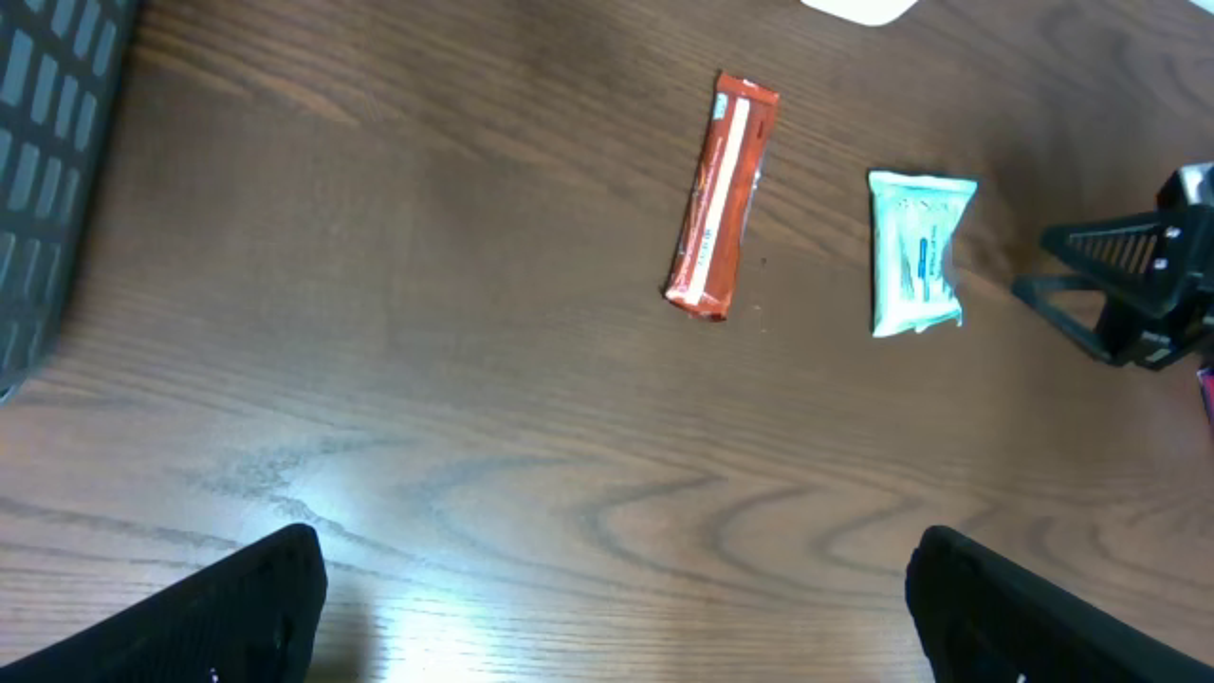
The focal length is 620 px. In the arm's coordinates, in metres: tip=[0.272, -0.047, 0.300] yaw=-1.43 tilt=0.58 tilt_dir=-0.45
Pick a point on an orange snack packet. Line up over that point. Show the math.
Orange snack packet: pixel (697, 291)
Where the gripper would land: (440, 401)
Error right in the picture: about 0.174 m
Error up in the picture: about 0.076 m
Picture right, in the arm's axes = (cos(yaw), sin(yaw)) = (cos(-1.43), sin(-1.43)) = (0.140, -0.990)
Picture up, in the arm's axes = (-sin(yaw), cos(yaw)) = (0.990, 0.140)
Move = error right * picture right + error up * picture up = 0.174 * (0.140, -0.990) + 0.076 * (0.990, 0.140) = (0.100, -0.162) m
Goal = tip + move = (0.272, -0.047) + (0.100, -0.162) = (0.372, -0.209) m
Length of the move = sqrt(0.100^2 + (-0.162)^2) = 0.190 m
Lined up before the move (within 0.02 m)? 0.190 >= 0.02, so no
